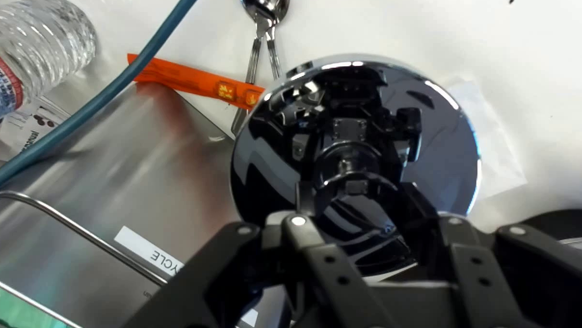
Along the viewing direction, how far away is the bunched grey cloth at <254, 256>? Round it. I can't answer that: there isn't a bunched grey cloth in the photo.
Estimate the true distance between the orange strip at <197, 82> and the spot at <198, 202>. Round it. 4 in.
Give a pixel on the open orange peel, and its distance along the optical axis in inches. I can't spot any open orange peel.
Is the camera closer to the spot at <291, 153> than to the spot at <531, 247>? Nope.
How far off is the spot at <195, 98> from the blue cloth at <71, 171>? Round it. I can't answer that: there isn't a blue cloth in the photo.
